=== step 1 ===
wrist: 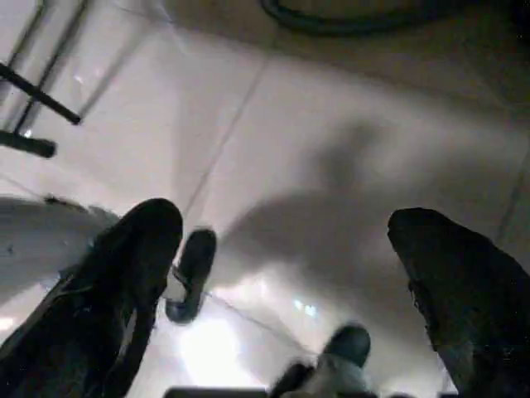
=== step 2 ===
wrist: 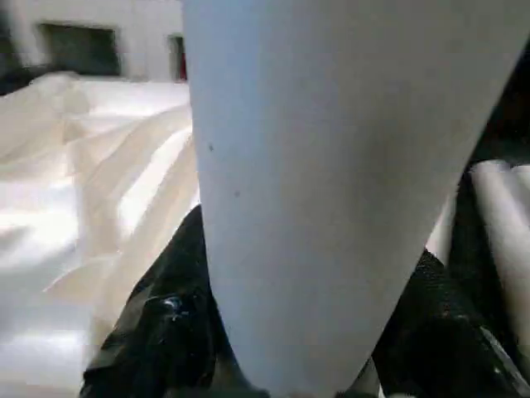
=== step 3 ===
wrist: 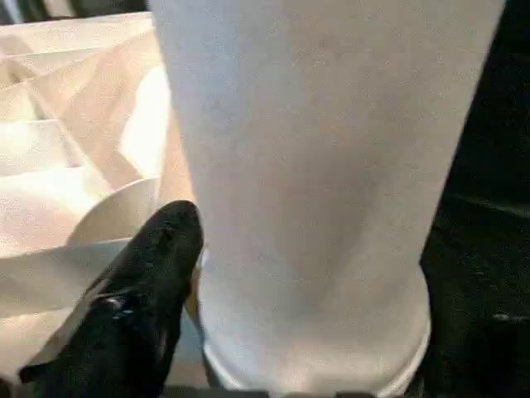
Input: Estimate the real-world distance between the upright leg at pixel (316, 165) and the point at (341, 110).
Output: About 0.008 m.
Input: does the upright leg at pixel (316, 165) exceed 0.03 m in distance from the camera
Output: Yep.
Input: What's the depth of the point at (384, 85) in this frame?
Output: About 0.039 m.
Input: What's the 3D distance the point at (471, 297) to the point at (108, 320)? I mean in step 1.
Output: About 0.072 m.
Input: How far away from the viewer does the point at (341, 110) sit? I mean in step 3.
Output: About 0.040 m.
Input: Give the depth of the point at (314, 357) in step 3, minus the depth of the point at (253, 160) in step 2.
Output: 0.024 m.
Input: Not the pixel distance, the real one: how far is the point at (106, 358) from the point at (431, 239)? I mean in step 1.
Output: About 0.076 m.
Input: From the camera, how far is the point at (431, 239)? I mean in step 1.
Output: About 0.080 m.
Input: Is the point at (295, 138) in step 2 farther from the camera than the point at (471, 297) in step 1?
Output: Nope.
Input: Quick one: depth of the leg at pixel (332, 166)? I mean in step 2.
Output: About 0.045 m.
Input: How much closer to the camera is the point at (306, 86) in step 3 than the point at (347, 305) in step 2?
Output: 0.022 m.
